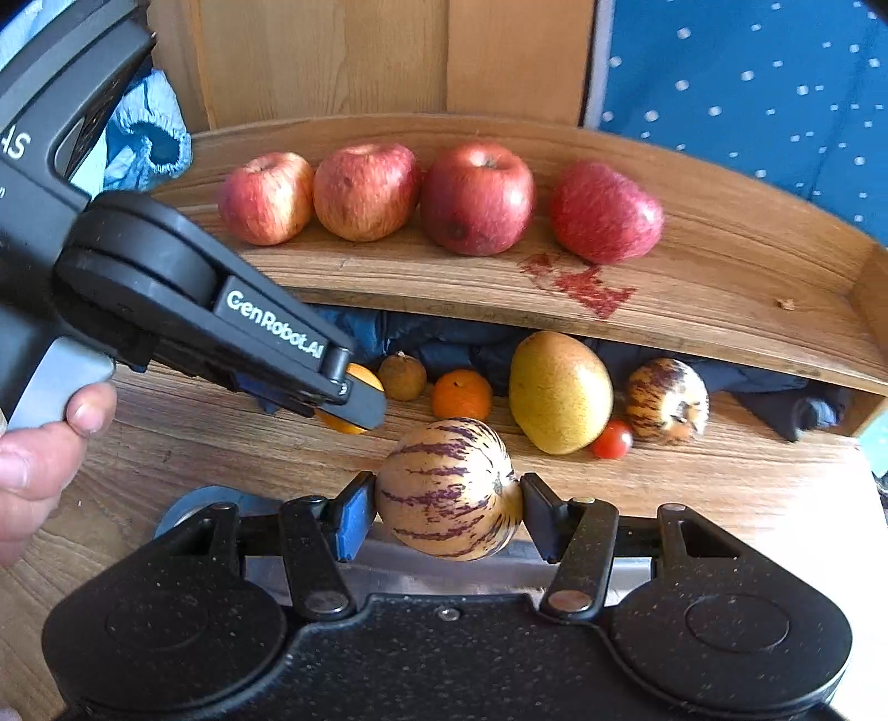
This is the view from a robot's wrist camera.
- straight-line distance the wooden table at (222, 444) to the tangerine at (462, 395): 149 millimeters
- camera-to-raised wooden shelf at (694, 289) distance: 226 millimeters
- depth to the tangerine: 226 millimeters
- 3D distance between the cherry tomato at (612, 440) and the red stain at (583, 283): 89 millimeters
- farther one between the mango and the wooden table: the wooden table
